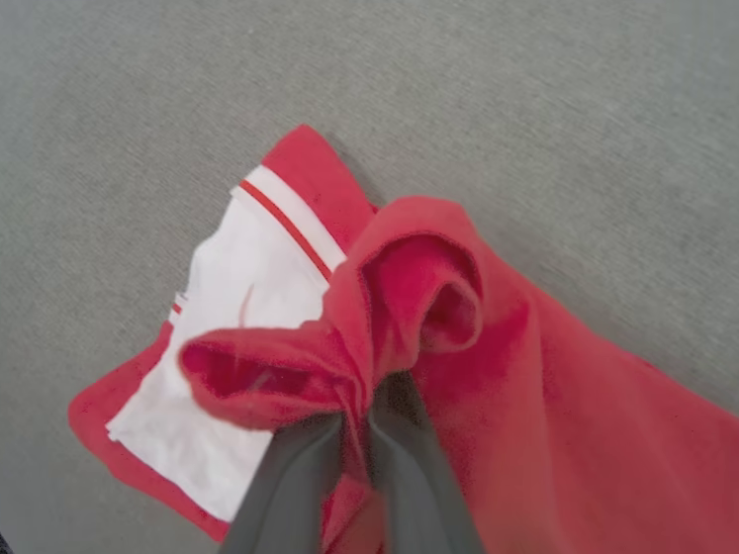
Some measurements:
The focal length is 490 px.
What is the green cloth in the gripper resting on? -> The cloth is red and white, not green; it's on a grey surface.
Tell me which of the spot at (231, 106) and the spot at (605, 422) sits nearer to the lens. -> the spot at (605, 422)
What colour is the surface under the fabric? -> Grey.
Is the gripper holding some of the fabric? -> Yes, it's pinching the fabric.
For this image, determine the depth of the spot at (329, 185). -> 8.4 in
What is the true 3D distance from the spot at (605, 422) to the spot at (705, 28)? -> 7.6 in
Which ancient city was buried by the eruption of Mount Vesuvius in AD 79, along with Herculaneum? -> Pompeii.
